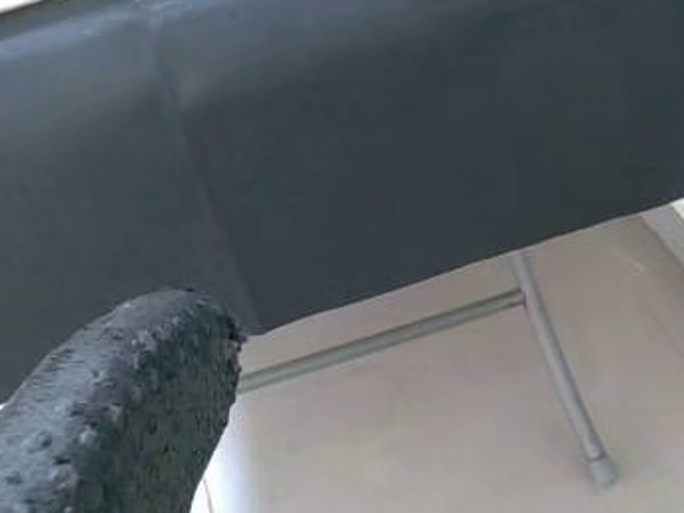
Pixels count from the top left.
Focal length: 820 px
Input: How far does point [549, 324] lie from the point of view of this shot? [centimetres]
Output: 92.8
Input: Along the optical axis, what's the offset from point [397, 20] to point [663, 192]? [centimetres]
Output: 5.7
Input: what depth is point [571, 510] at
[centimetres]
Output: 81.1
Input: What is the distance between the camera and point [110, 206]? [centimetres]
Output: 26.5
